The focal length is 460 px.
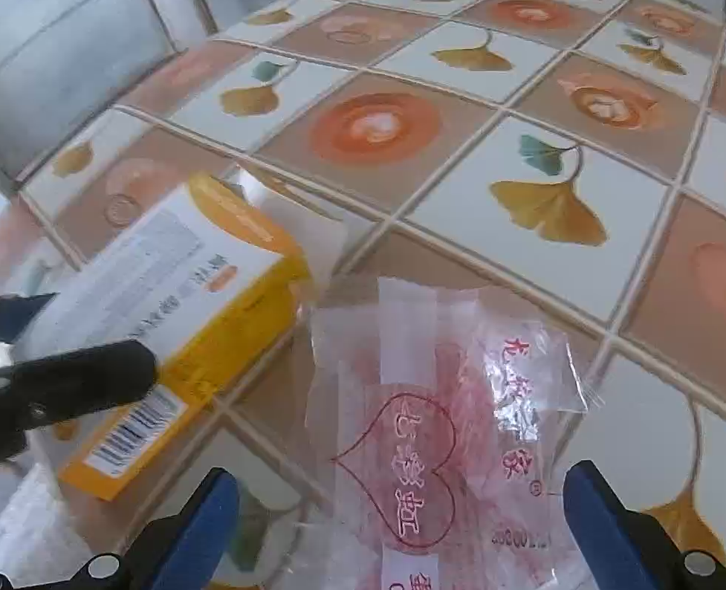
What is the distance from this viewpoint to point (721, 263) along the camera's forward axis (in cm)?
15.4

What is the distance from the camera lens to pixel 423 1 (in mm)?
333

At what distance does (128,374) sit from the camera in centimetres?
12.0

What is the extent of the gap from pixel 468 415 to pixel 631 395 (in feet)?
0.19

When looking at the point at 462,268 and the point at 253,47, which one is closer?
the point at 462,268

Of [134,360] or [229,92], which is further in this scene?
[229,92]

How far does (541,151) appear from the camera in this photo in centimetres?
20.3

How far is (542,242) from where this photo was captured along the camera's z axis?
6.82 inches

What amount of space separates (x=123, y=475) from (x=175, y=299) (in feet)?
0.22

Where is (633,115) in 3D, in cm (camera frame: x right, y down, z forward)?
(14.9, -10.8, 21.3)

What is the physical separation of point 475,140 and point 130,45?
5.770 feet

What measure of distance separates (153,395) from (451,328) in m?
0.10

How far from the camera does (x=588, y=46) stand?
10.35 inches

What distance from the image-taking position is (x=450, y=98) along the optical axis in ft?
0.78

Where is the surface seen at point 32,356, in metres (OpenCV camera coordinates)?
(-0.130, 0.019, 0.144)

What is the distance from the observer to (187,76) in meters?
0.31

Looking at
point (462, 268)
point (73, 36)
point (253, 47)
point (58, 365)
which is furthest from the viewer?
point (73, 36)

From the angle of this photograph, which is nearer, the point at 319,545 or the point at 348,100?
the point at 319,545

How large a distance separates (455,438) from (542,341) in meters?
0.05

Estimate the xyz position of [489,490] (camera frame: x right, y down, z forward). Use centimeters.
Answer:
(3.7, 5.6, 12.1)

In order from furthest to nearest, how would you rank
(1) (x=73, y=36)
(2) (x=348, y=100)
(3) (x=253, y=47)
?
(1) (x=73, y=36), (3) (x=253, y=47), (2) (x=348, y=100)

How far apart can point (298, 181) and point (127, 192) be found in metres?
0.11

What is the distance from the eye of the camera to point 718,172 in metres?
0.18
